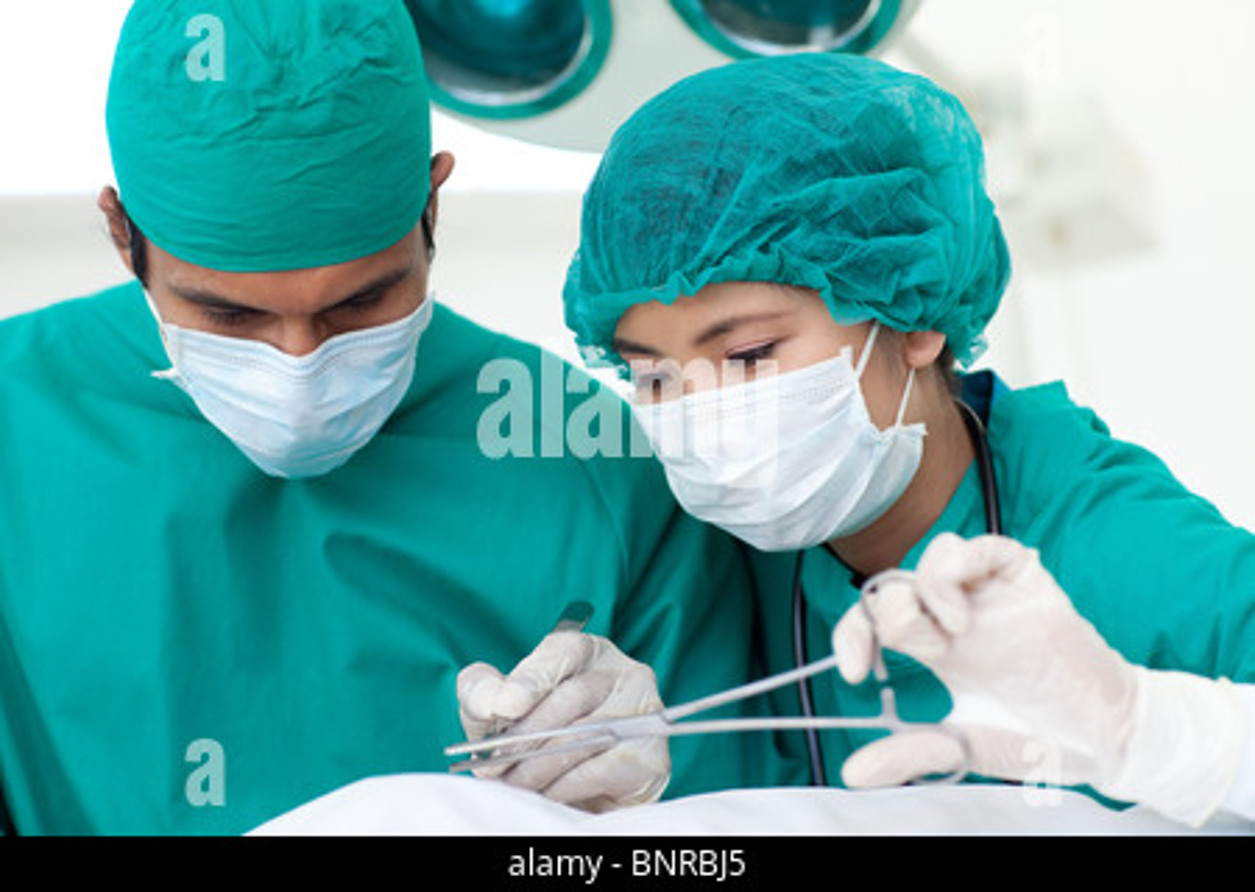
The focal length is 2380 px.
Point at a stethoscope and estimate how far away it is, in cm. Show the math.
Position in the image: (801, 595)
Edge pixels: (807, 754), (988, 439)
Size in pixels = √((988 − 807)² + (754 − 439)²) = 363 px
True size ≈ 19.4 cm
Distance = focal length × true size / size in pixels = 2380 × 19.4 / 363 = 127.2 cm
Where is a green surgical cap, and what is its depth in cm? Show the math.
Position in the image: (793, 199)
Edge pixels: (587, 204), (988, 199)
Size in pixels = √((988 − 587)² + (204 − 199)²) = 401 px
True size ≈ 20.0 cm
Distance = focal length × true size / size in pixels = 2380 × 20.0 / 401 = 118.7 cm
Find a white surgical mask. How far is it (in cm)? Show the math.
Position in the image: (297, 391)
Edge pixels: (154, 374), (408, 388)
Size in pixels = √((408 − 154)² + (388 − 374)²) = 254 px
True size ≈ 13.2 cm
Distance = focal length × true size / size in pixels = 2380 × 13.2 / 254 = 123.7 cm
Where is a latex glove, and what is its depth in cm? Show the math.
Position in the image: (564, 703)
Edge pixels: (467, 667), (670, 776)
Size in pixels = √((670 − 467)² + (776 − 667)²) = 230 px
True size ≈ 11.3 cm
Distance = focal length × true size / size in pixels = 2380 × 11.3 / 230 = 116.9 cm
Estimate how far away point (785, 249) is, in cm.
117.3
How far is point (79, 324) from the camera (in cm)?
131.9
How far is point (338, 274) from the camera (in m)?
1.209
